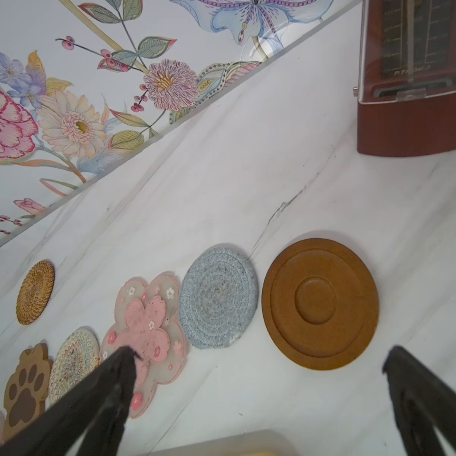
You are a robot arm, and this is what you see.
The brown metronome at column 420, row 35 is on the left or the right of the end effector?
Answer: The answer is right.
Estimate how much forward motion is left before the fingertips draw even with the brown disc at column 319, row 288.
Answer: Roughly 12.4 centimeters.
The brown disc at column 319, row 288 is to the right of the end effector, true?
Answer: Yes.
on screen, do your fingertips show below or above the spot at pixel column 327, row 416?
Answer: In the image, the fingertips are above the spot at pixel column 327, row 416.
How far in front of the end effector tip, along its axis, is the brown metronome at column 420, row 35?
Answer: Approx. 14.0 centimeters.
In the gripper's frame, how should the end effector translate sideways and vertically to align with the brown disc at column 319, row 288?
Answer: It's 6.1 centimeters to the right and 7.8 centimeters down.
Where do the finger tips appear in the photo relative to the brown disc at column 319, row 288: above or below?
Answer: In the photo, the finger tips are below the brown disc at column 319, row 288.
